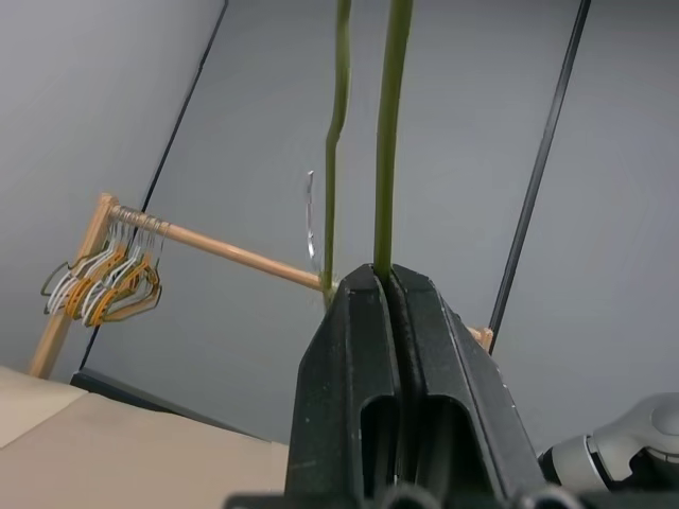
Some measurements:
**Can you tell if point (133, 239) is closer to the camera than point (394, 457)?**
no

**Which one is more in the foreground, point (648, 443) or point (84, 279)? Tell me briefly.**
Point (648, 443) is the nearer one.

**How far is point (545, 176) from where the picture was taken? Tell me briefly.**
It's 130.1 centimeters away.

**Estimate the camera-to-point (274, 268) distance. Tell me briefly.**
It's roughly 81.5 centimeters from the lens.

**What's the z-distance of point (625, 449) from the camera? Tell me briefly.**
Estimated at 34.6 centimeters.

